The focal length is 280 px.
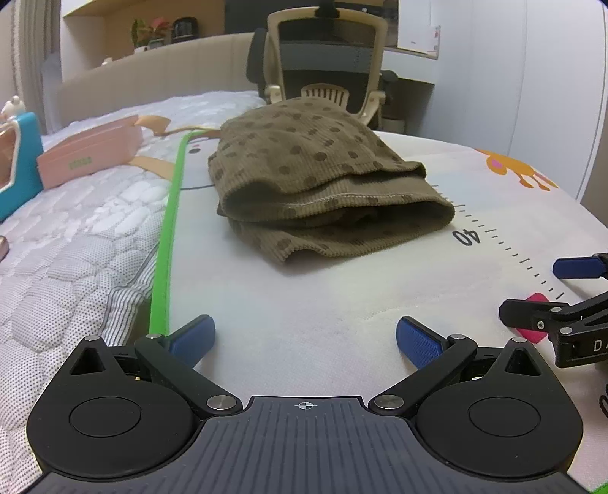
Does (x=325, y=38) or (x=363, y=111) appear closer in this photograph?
(x=325, y=38)

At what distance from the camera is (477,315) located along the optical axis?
16.0 cm

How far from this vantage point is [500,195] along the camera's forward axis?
1.019 ft

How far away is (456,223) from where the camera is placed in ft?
0.810

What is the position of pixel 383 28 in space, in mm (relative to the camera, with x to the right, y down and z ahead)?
(293, -840, 792)

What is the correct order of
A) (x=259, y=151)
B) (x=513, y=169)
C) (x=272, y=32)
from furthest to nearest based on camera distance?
(x=272, y=32), (x=513, y=169), (x=259, y=151)

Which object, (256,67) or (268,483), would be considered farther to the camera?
(256,67)

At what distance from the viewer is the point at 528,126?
0.659m

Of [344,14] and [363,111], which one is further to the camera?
[363,111]

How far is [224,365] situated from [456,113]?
145.1 centimetres

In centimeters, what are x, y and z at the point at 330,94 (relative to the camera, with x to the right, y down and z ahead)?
(10.1, -64.5, 103.6)

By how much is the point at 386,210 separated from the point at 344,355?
0.136 m

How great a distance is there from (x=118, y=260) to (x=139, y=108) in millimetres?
1282

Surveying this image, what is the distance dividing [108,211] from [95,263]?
0.375 feet

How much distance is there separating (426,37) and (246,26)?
3.499 ft

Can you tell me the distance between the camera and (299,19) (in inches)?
31.34

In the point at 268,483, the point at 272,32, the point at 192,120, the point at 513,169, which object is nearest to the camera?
the point at 268,483

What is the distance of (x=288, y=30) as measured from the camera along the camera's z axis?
0.851 m

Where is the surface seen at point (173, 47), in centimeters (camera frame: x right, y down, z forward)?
(-69.1, -106.8, 107.3)

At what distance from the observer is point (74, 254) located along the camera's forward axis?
0.604ft

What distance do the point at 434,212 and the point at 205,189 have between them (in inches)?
8.88

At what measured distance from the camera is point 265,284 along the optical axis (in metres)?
0.172

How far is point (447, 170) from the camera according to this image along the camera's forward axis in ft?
1.178
